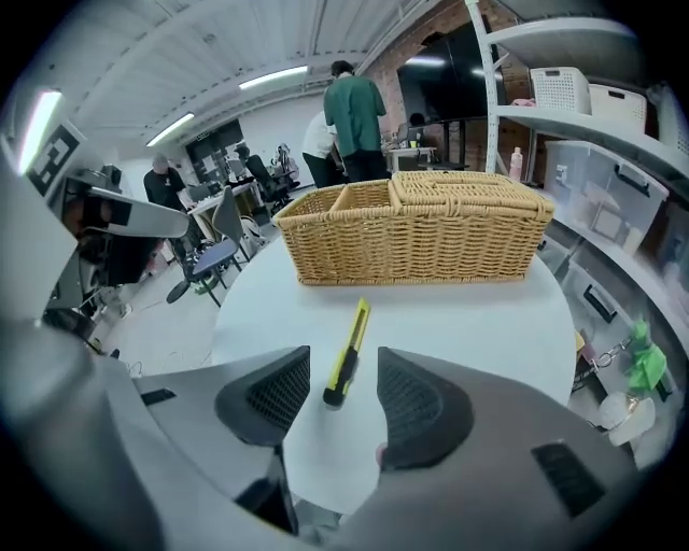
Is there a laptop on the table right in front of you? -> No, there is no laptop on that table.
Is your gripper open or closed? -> It is open, with a gap between its two fingers.
quick check: the spot at (350, 377) or the spot at (407, 131) closer to cam? -> The spot at (350, 377)
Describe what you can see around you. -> A white table with a wicker basket and a yellow and black cutter on it is in front of my gripper. Behind it is a workspace with people, chairs and desks under bright ceiling lights. Shelves holding white baskets and clear plastic bins stand on the right.
